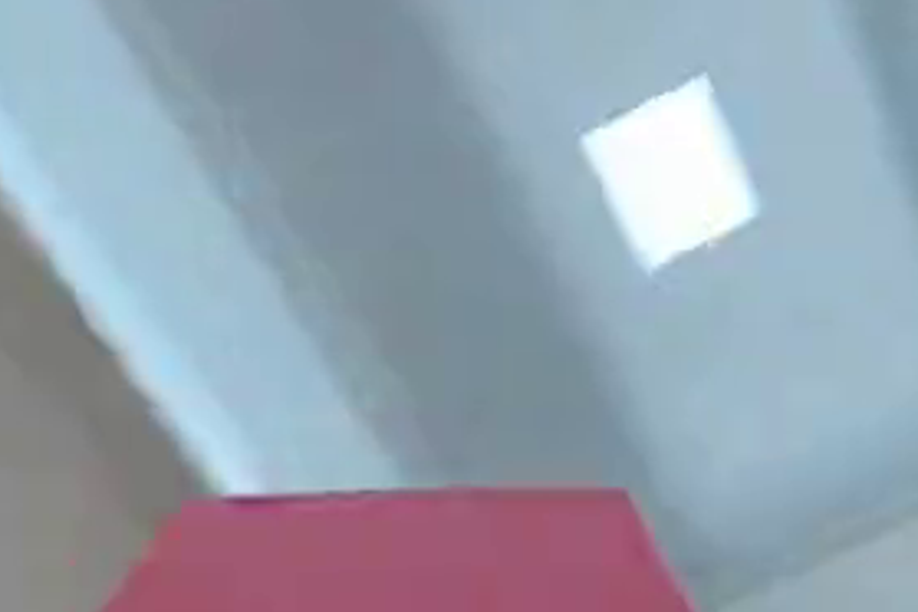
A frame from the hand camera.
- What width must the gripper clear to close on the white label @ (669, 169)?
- I'd estimate 3.8 cm.
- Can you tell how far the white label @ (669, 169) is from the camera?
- Depth: 35.5 cm.
